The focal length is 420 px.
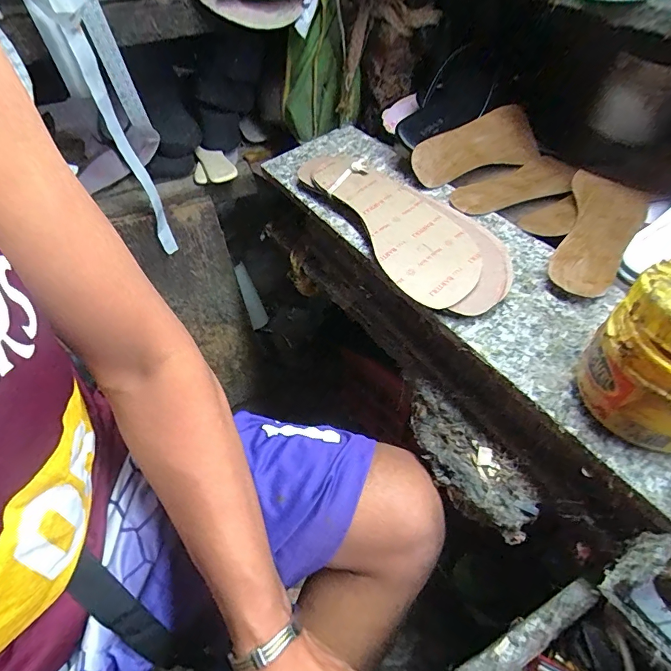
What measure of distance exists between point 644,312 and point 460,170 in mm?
316

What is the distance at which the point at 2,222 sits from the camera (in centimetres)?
21.3

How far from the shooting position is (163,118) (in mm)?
722

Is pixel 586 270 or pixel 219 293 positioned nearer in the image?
pixel 586 270

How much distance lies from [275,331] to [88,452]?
2.805 ft

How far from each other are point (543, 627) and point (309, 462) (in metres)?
0.229

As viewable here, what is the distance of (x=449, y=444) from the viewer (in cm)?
40.1

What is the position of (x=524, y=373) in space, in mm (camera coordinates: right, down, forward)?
(154, 31, 339)

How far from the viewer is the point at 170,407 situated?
315 millimetres

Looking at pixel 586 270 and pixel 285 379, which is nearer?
pixel 586 270

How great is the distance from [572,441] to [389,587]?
22.8 centimetres

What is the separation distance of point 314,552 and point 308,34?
633 millimetres

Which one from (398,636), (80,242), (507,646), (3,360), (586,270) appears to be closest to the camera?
(3,360)

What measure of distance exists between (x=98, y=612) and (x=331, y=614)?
21.8 cm

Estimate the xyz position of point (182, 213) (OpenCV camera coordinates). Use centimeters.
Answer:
(-25.9, -20.8, 70.6)

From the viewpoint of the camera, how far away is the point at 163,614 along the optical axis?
0.401m

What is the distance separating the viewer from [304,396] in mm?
1192

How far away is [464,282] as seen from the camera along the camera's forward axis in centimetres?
37.9

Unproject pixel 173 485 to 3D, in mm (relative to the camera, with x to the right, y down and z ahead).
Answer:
(-123, 114, 317)

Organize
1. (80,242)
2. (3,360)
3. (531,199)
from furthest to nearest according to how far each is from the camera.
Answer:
1. (531,199)
2. (80,242)
3. (3,360)

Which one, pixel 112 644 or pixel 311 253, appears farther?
pixel 311 253

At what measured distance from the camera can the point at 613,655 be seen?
0.319 m

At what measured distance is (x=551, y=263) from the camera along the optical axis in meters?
0.392
